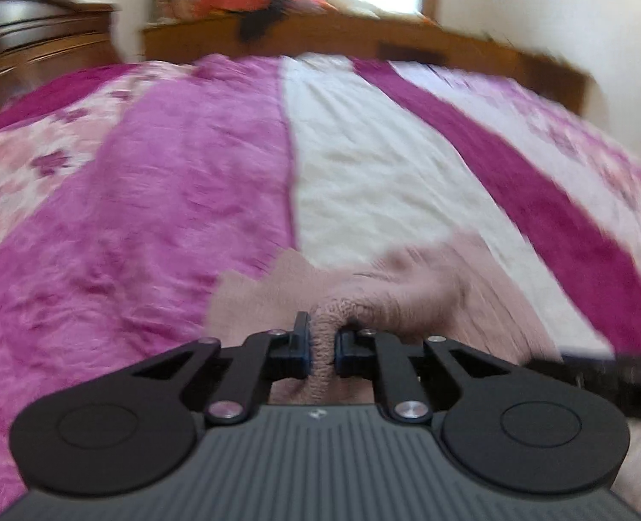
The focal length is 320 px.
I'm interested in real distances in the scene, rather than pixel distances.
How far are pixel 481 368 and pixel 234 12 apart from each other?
239.5 centimetres

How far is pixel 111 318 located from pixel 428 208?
36.6cm

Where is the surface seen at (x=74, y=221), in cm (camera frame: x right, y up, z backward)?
(-31.7, 4.4, -31.7)

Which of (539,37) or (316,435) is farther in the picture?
(539,37)

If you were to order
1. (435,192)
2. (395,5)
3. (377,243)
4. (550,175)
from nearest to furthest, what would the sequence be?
1. (377,243)
2. (435,192)
3. (550,175)
4. (395,5)

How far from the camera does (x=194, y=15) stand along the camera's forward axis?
1649 millimetres

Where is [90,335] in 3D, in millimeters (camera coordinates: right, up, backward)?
(-194, -67, -212)

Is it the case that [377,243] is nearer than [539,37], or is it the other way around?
[377,243]

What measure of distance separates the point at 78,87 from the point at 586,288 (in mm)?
1283

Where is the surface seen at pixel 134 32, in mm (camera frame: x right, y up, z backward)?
(-1293, 1542, -1476)

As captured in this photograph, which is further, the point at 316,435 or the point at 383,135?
the point at 383,135

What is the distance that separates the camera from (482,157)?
0.50m

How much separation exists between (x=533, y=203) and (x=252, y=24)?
2092mm

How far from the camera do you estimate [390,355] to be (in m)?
0.09

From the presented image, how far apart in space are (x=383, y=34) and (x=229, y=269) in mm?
2314

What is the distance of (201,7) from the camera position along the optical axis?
161.2cm

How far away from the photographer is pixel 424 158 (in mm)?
475

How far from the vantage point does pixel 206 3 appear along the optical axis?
1.60m

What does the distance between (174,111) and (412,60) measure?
2064 millimetres

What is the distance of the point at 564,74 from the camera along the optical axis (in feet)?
4.95

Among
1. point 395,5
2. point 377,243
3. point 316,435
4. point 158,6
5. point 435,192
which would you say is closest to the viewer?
point 316,435

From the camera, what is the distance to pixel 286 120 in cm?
56.8

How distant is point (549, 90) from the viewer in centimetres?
171.0
